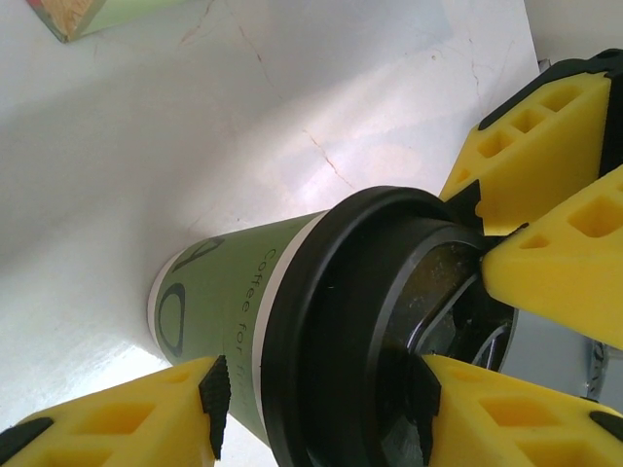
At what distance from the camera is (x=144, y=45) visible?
0.168 metres

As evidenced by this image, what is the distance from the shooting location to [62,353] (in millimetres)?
146

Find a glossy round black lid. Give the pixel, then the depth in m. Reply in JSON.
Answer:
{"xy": [341, 331], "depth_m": 0.082}

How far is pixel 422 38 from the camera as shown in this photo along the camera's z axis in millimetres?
323

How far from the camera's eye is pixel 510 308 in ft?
0.382

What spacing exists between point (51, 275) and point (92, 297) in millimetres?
17

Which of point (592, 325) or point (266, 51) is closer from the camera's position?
point (592, 325)

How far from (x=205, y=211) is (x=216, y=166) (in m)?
0.023

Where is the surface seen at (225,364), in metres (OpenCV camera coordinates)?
(-0.021, 0.032, 0.092)

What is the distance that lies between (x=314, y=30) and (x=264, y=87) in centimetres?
6.0

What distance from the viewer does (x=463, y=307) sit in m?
0.111

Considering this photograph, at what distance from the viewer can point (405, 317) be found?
8.7 cm

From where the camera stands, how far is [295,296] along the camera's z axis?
86 millimetres

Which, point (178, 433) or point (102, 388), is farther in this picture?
point (102, 388)

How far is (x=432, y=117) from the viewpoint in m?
0.332

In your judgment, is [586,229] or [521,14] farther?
[521,14]

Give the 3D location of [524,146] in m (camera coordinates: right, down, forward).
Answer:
(0.066, -0.027, 0.119)

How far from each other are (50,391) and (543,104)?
0.205 metres
